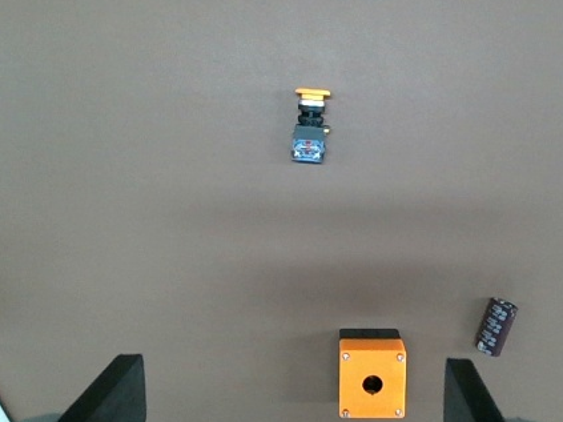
is the orange box at (372, 374) further away than 30 centimetres from cam
Reply YES or NO. Answer: YES
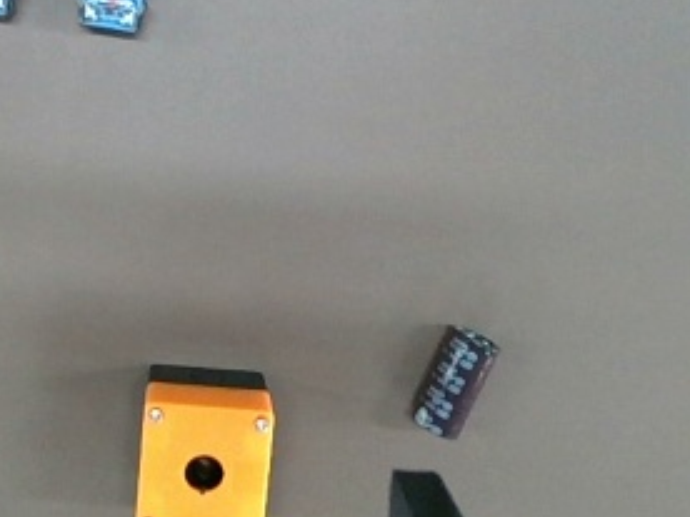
is the point at (623, 86) further away than 100 centimetres from cam
Reply YES or NO. Answer: NO
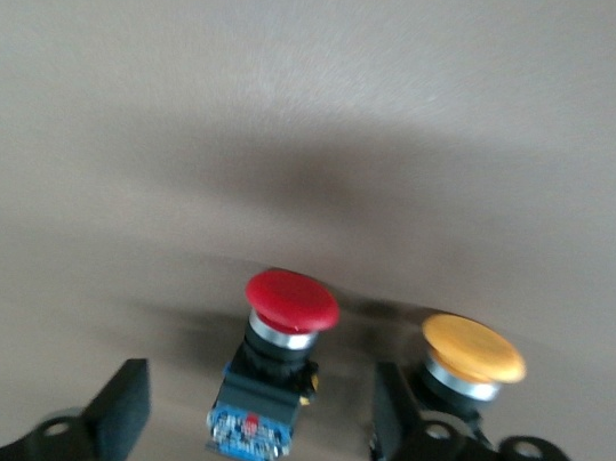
is the red-capped button at (272, 381) further away than 10 centimetres from cam
Reply YES or NO. Answer: YES
